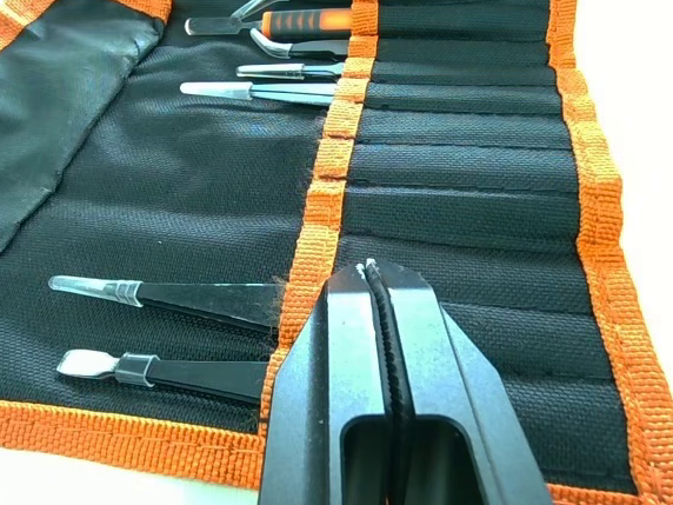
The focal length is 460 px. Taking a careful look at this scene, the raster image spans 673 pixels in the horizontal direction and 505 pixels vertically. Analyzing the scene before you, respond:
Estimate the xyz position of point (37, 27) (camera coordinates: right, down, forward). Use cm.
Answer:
(-11.3, -8.5, 16.9)

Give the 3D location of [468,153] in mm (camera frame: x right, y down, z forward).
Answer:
(36, -27, 126)

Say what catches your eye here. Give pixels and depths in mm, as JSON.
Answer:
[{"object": "unrolled tool roll", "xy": [230, 178], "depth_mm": 133}]

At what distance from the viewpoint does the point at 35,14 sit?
0.170m

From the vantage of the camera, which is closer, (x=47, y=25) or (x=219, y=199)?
(x=219, y=199)

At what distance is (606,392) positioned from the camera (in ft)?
0.299

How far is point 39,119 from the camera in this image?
0.482 ft

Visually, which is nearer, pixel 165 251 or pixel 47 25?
pixel 165 251

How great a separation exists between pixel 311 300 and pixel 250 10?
0.135 m

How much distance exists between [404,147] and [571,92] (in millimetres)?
57

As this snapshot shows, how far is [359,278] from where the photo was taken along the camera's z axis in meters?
0.087

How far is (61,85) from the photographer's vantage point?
0.156m

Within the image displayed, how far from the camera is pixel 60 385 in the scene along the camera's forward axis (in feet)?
0.329

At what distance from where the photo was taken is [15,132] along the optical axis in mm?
142

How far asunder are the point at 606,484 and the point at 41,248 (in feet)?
0.459

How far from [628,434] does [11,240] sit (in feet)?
0.504

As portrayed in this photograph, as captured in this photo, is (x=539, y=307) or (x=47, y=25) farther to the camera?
(x=47, y=25)

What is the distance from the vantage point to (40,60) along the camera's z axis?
0.524 feet
